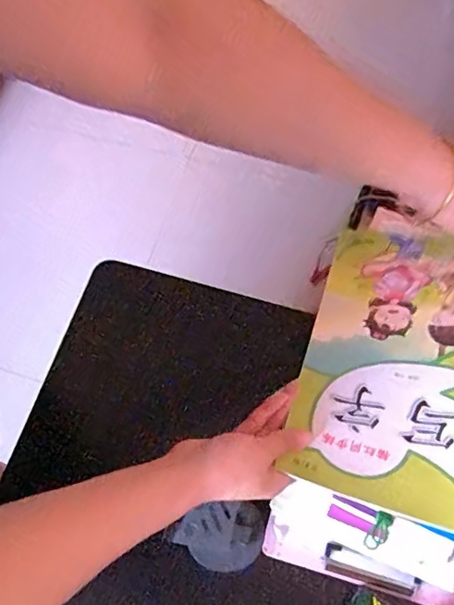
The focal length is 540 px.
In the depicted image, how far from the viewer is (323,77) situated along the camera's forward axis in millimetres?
385

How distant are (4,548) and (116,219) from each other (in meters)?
0.429

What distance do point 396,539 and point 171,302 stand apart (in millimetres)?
369

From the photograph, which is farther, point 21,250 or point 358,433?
point 21,250

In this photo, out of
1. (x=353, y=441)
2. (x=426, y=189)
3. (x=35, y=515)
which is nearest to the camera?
(x=35, y=515)

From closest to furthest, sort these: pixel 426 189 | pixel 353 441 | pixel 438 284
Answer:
pixel 426 189
pixel 353 441
pixel 438 284

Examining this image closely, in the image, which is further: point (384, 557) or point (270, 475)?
point (384, 557)

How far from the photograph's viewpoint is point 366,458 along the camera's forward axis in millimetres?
462

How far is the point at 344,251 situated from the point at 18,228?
14.93 inches

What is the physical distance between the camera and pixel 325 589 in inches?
20.18

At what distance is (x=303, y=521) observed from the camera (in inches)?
21.19

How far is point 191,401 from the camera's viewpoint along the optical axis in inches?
25.38

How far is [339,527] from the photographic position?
0.532m

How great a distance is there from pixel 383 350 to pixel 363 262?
0.343 ft

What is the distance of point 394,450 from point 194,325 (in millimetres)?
294

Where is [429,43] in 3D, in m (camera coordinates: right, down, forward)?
(0.295, -0.369, 0.949)

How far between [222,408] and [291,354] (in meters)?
0.107

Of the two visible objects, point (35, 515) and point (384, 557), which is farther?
point (384, 557)

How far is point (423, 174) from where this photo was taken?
41.3 centimetres

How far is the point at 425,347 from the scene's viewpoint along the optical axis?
1.724 ft

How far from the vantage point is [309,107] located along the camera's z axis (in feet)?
1.296

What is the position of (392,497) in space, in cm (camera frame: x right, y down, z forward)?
(13.7, 16.1, 43.4)

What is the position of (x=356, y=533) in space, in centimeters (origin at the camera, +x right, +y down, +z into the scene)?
(13.4, 23.6, 53.0)
